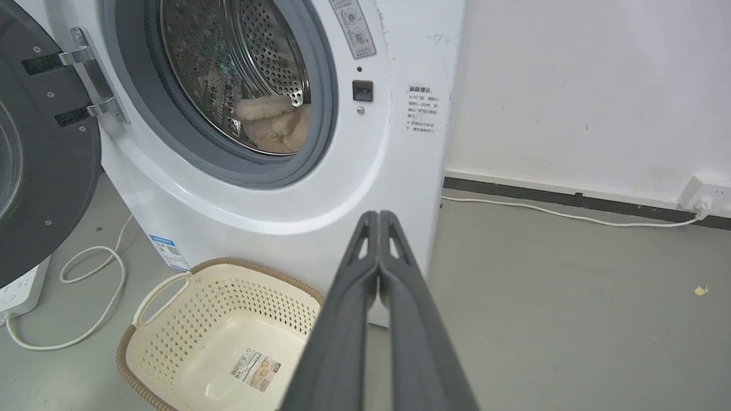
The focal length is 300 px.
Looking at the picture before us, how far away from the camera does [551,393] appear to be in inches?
19.83

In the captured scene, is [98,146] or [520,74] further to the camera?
[520,74]

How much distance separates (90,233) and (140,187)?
539mm

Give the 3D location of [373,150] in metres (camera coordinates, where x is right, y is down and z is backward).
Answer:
(0.008, -0.068, -0.358)

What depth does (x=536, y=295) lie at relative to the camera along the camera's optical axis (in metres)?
0.66

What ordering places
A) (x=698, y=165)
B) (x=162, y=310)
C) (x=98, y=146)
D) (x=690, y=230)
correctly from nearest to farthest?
1. (x=98, y=146)
2. (x=162, y=310)
3. (x=698, y=165)
4. (x=690, y=230)

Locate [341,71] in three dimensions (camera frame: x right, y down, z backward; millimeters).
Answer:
(-26, -143, -314)

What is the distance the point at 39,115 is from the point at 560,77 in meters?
0.96

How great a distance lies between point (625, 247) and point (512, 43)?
23.56 inches

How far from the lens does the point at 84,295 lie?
0.69 meters

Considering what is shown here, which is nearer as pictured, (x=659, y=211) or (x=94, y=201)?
(x=659, y=211)

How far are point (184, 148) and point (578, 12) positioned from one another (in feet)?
2.66

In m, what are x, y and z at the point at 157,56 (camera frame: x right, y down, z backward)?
(-0.320, -0.230, -0.445)

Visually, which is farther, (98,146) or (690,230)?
(690,230)

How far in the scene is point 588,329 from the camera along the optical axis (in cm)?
58.8

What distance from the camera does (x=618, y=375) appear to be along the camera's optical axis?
0.52 m

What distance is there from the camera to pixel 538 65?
675 millimetres

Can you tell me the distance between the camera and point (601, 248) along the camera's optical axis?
74.4 centimetres

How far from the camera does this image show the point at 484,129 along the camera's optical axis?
0.81 m

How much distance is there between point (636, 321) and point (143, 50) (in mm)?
1022

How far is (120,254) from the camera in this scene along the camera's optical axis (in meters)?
0.80

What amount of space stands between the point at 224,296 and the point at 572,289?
76.5cm

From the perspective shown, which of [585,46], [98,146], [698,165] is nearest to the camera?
[98,146]
